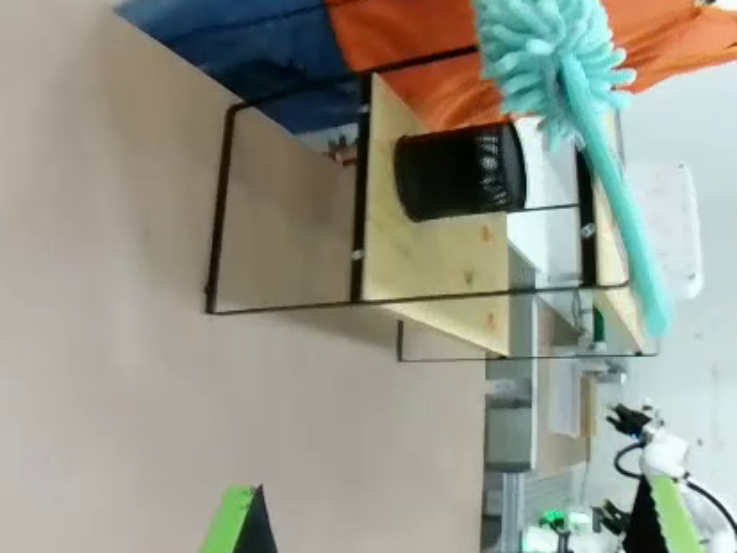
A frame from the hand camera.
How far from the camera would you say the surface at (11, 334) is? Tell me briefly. The surface at (11, 334) appears at a camera distance of 39.1 cm.
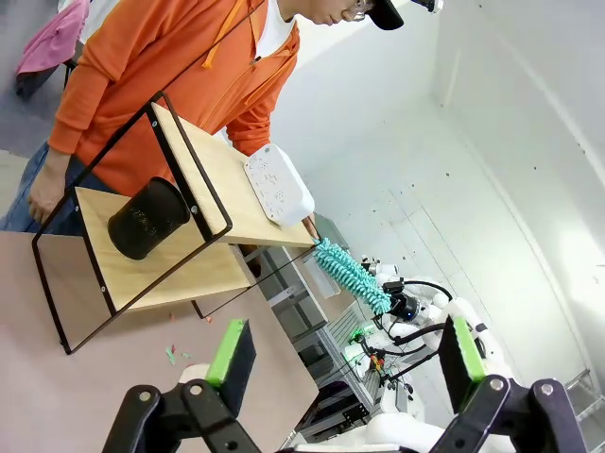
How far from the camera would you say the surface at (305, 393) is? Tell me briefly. The surface at (305, 393) appears at a camera distance of 100.3 cm.
